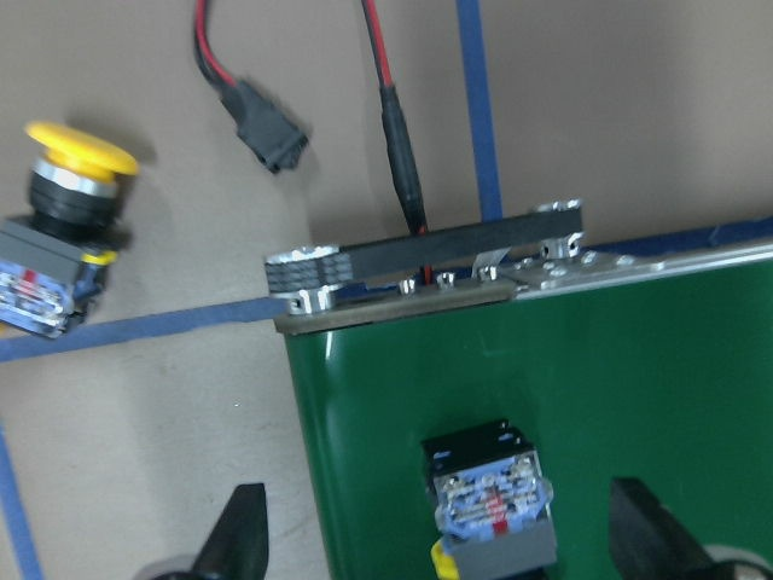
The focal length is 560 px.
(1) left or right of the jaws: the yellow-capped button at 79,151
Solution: left
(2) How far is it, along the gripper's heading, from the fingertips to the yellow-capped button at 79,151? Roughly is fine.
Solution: approx. 6 cm
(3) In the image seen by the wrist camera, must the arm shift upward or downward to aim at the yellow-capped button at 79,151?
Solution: up
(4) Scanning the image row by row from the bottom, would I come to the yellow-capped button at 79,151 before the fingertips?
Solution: no
